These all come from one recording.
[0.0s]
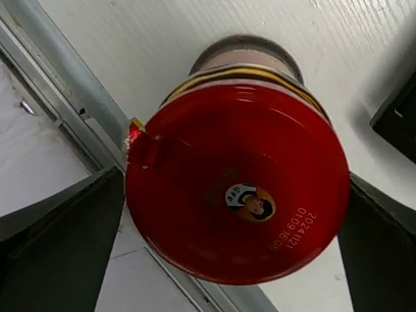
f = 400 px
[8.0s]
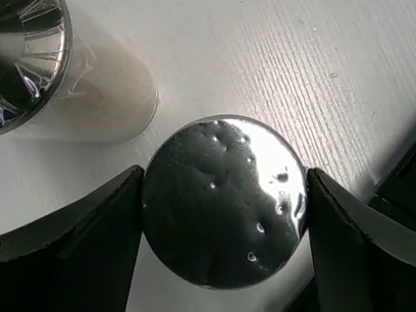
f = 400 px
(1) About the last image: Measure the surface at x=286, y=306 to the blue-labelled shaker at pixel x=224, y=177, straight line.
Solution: approx. 15.9 cm
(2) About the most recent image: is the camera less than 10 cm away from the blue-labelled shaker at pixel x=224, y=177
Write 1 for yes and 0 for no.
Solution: 0
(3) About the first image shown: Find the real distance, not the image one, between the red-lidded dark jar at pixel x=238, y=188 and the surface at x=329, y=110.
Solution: approx. 14.8 cm
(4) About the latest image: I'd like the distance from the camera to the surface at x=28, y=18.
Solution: approx. 13.4 cm
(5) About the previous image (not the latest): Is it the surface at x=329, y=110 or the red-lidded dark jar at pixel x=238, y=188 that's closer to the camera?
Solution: the red-lidded dark jar at pixel x=238, y=188
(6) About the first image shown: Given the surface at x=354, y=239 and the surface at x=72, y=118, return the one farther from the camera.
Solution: the surface at x=72, y=118
